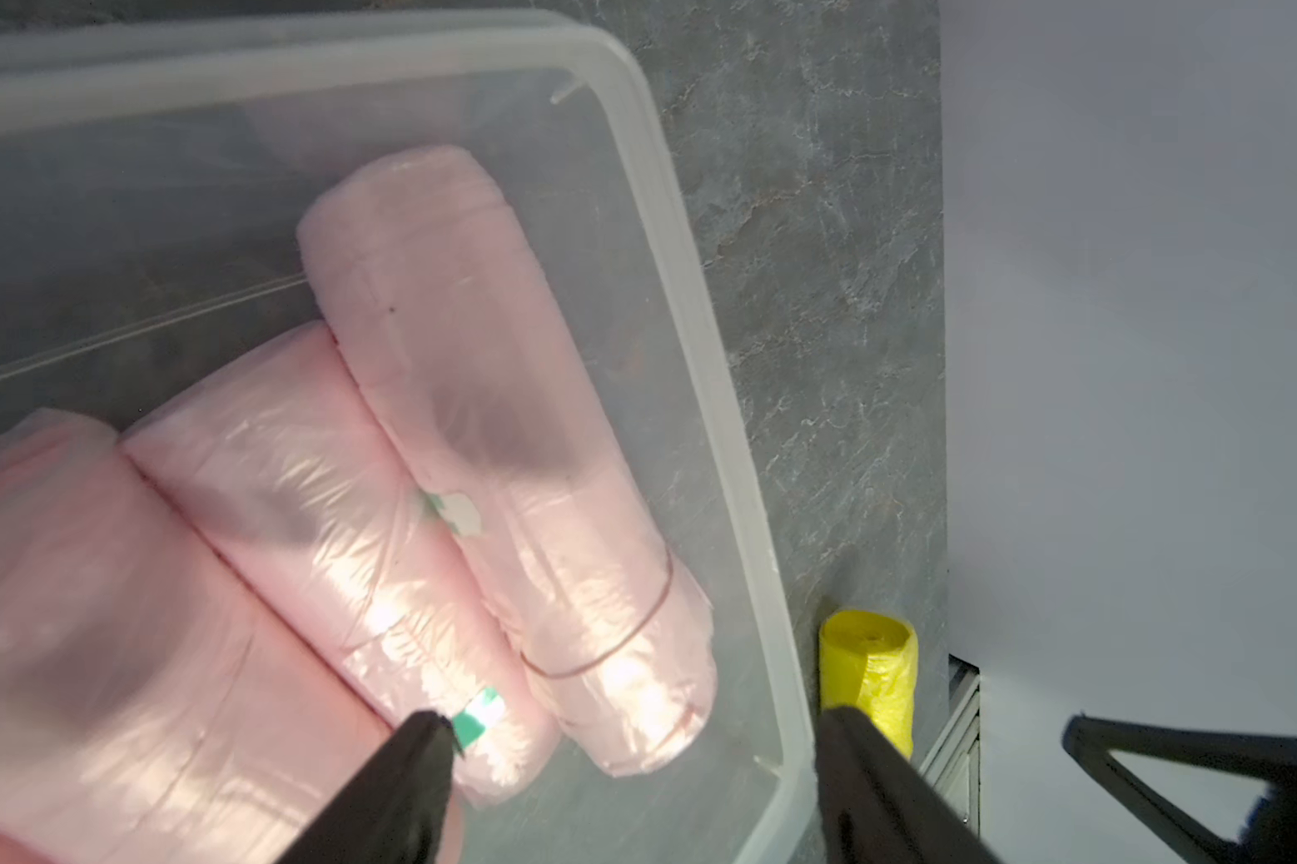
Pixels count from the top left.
Q1. Would pushing the yellow roll located at (865, 642) to the right, as seen from the camera, move it toward the pink roll located at (427, 277)?
A1. No

Q2. Cropping steadily from the right border, which object starts losing pixels first: the pink roll located at (427, 277) or the yellow roll located at (865, 642)?
A2. The yellow roll

Q3. Plotting raw top-origin pixel (x, y) centers on a standard y-up chart, which point sits nearer the chart's top, the yellow roll located at (865, 642) or the pink roll located at (427, 277)?
A3. The yellow roll

Q4. In a re-render with exponential distance fog, which would show weaker contrast, the pink roll located at (427, 277) or the yellow roll located at (865, 642)?
A4. The yellow roll

Q5. Once the photo is flipped left to right, which side of the frame holds the storage box located at (66, 187), left or right?
A5. Right

